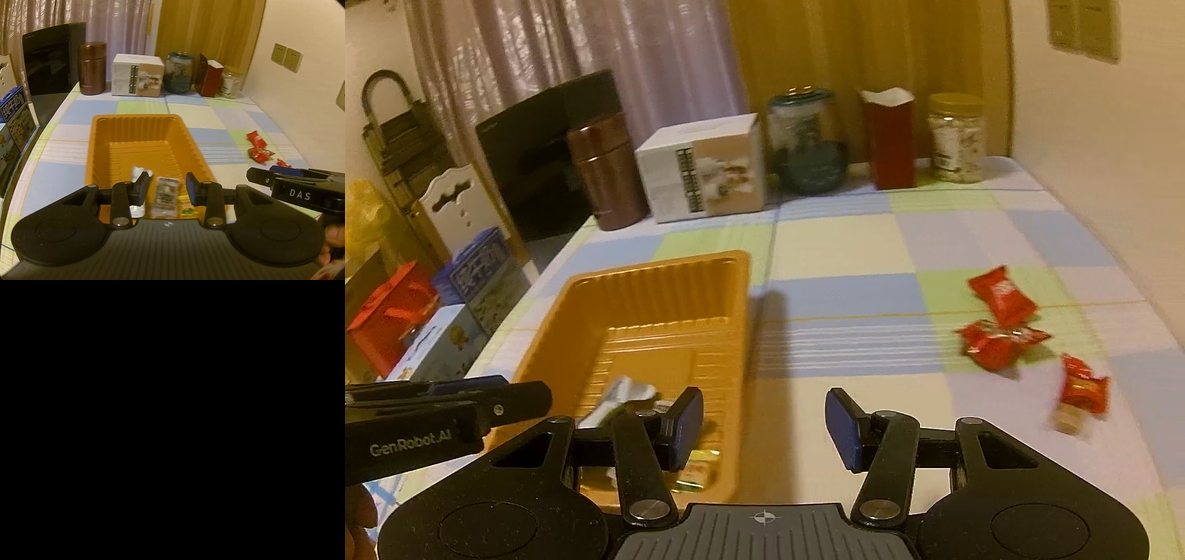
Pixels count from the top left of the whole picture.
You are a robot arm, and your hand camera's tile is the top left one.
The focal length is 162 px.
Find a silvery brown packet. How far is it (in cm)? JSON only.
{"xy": [167, 195], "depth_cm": 26.9}
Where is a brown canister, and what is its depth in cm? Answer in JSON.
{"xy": [92, 69], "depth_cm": 49.5}
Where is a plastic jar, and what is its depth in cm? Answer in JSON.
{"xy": [229, 85], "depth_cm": 65.9}
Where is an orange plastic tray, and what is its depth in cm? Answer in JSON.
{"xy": [101, 138], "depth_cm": 33.9}
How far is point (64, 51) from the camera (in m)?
0.579
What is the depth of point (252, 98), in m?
0.739
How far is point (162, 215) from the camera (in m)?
0.243
